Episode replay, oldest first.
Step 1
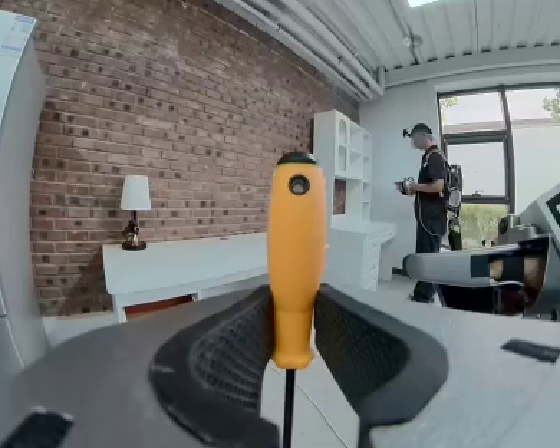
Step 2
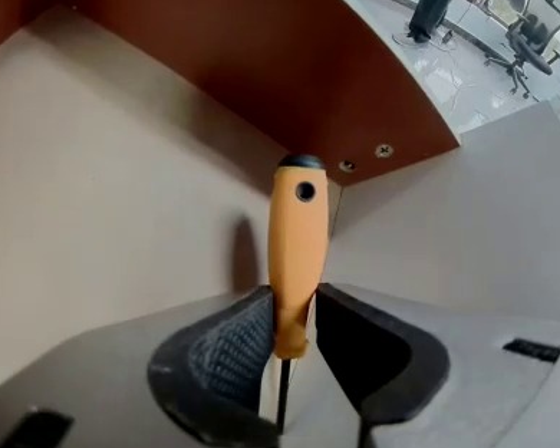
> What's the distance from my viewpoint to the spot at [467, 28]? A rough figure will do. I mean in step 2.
4 feet
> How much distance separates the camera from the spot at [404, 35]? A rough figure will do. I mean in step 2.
4 feet
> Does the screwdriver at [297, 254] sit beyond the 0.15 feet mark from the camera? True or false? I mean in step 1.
True
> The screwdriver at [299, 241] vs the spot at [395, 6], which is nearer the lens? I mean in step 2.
The screwdriver at [299, 241]
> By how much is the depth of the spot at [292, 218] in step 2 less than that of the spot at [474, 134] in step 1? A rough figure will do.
7 feet
